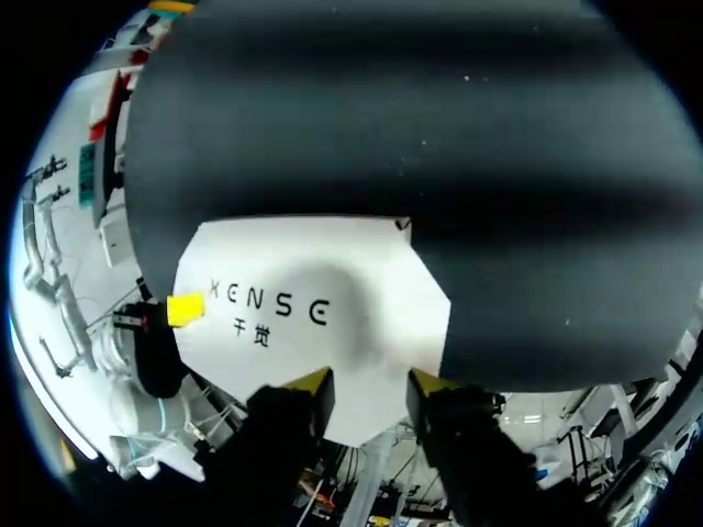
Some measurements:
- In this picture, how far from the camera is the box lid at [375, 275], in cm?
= 13.8
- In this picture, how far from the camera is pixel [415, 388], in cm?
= 9.4
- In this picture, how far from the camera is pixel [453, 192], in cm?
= 14.3
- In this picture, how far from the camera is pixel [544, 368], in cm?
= 17.2
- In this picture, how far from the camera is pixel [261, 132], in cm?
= 16.2
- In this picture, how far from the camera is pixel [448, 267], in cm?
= 16.6
